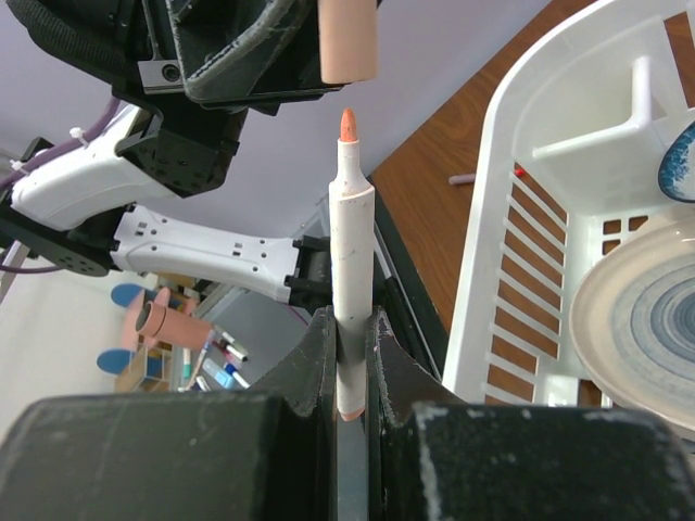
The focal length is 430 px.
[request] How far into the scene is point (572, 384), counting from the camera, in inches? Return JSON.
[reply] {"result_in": 13.1}
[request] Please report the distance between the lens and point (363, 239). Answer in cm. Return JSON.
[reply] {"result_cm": 11.9}
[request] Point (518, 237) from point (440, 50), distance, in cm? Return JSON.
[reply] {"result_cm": 43.0}
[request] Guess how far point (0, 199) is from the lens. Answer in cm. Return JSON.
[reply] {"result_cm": 37.5}
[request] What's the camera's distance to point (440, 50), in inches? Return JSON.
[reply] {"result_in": 25.6}
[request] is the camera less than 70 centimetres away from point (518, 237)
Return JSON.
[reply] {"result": true}
